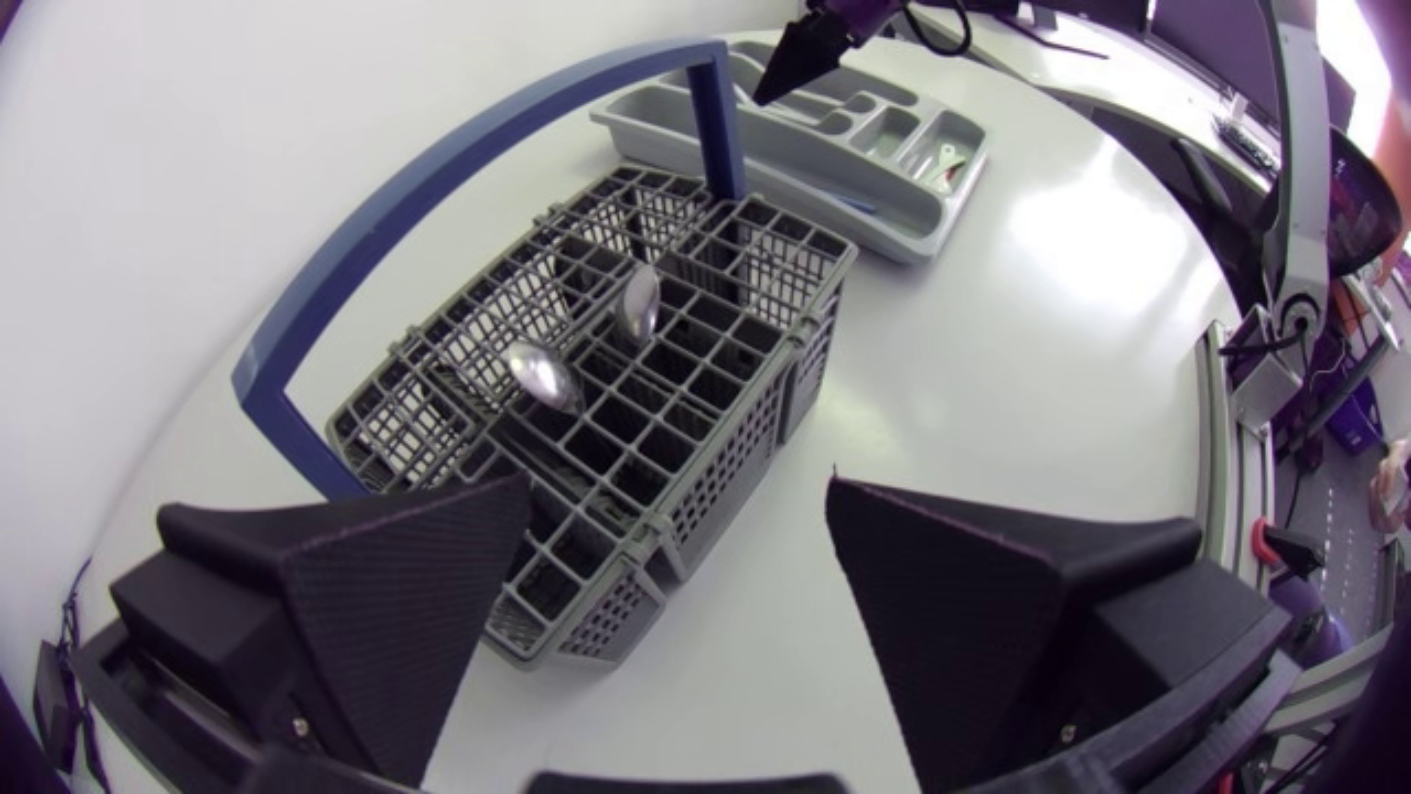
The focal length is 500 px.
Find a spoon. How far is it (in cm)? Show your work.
Location: (541, 371)
Endpoints: (512, 343), (580, 412)
Size in pixels = √((580 − 512)² + (412 − 343)²) = 97 px
Physical size ≈ 3.3 cm
Distance from the camera = focal length × physical size ÷ size in pixels = 500 × 3.3 ÷ 97 = 17.0 cm
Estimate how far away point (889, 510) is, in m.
0.08
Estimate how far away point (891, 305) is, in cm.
34.8
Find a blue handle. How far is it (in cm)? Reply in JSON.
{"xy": [477, 142], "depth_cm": 11.3}
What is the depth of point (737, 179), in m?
0.23
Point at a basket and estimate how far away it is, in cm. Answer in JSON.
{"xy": [644, 466], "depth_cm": 16.3}
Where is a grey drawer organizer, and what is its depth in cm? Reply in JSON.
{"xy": [854, 144], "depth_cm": 42.5}
